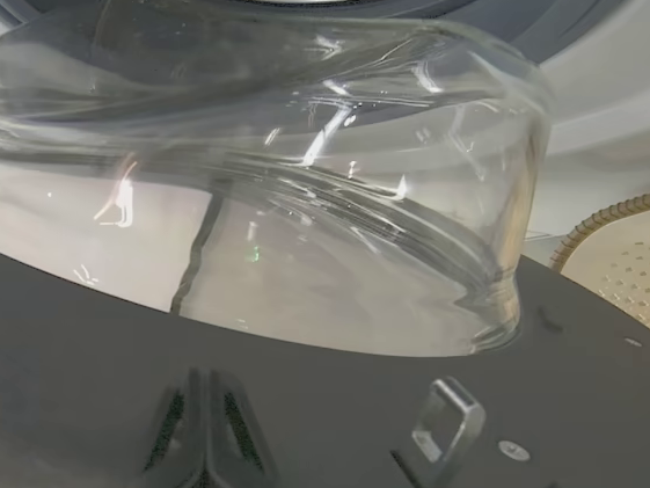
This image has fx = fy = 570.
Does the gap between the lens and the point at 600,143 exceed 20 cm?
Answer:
Yes
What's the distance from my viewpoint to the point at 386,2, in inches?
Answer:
Somewhere near 18.0 in.
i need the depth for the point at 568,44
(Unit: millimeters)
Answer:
Estimated at 332 mm.
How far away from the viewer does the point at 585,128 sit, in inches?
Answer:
Approximately 16.3 in.
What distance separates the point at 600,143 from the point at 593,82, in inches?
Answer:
Just about 2.3 in.
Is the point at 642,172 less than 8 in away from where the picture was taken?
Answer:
No
